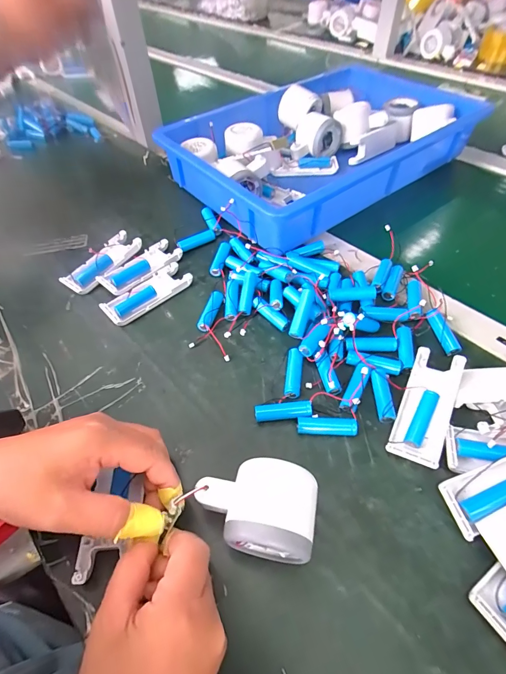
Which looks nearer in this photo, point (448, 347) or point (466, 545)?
point (466, 545)

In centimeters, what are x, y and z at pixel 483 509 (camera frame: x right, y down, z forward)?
(16.6, 12.5, 25.5)

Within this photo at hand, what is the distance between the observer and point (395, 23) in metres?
0.86

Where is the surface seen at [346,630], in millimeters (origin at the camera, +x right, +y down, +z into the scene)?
(61, 191, 229)

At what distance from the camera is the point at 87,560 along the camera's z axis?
24.8cm

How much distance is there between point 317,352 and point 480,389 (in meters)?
0.14

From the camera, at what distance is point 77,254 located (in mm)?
465

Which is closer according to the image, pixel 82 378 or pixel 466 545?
pixel 466 545

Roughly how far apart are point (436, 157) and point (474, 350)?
0.33 metres

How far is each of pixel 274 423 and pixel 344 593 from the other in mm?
133

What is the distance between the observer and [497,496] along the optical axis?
10.17 inches

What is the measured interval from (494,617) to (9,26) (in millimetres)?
1009

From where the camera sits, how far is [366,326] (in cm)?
37.0

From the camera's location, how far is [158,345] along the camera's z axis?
37.9 centimetres

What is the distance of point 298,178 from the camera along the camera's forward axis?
554 millimetres

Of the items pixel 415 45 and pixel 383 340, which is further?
pixel 415 45

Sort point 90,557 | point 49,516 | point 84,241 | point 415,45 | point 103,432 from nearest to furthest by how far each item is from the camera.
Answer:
point 49,516 < point 103,432 < point 90,557 < point 84,241 < point 415,45

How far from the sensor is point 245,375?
351mm

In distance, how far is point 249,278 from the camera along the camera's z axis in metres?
0.41

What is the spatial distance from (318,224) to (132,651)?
424 mm

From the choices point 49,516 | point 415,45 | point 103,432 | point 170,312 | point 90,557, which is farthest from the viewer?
point 415,45

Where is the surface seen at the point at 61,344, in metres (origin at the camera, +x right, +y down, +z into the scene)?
(-0.207, 0.008, 0.383)

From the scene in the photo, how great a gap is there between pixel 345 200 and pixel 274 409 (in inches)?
11.03
